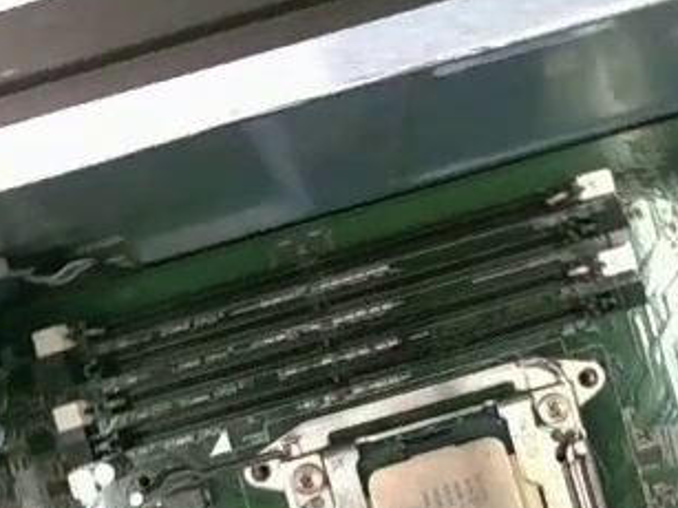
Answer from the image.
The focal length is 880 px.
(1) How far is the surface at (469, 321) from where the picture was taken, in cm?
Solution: 24.1 centimeters
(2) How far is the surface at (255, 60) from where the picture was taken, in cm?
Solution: 9.6 centimeters
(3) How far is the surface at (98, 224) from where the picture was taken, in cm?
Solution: 20.0 centimeters
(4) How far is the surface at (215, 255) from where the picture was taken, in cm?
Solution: 24.6 centimeters
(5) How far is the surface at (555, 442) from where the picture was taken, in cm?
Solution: 23.5 centimeters
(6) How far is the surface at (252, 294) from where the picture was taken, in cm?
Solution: 24.4 centimeters
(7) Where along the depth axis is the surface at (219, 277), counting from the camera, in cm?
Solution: 24.5 centimeters
